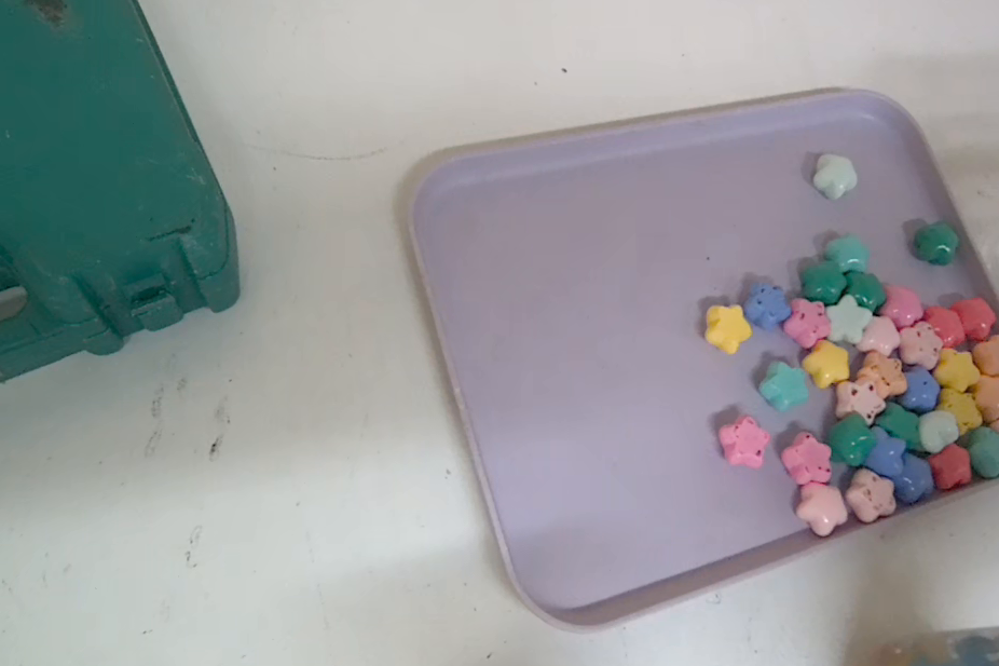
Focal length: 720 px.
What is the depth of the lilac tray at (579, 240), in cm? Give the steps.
Real size ≈ 22.3 cm
Edges: (656, 119), (787, 557)
Apparent size = √((787 - 656)² + (557 - 119)²) = 457 px
Distance from the camera = focal length × real size / apparent size = 720 × 22.3 / 457 = 35.1 cm
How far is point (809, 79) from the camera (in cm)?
43.2
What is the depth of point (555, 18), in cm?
40.5
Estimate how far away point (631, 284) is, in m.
0.364
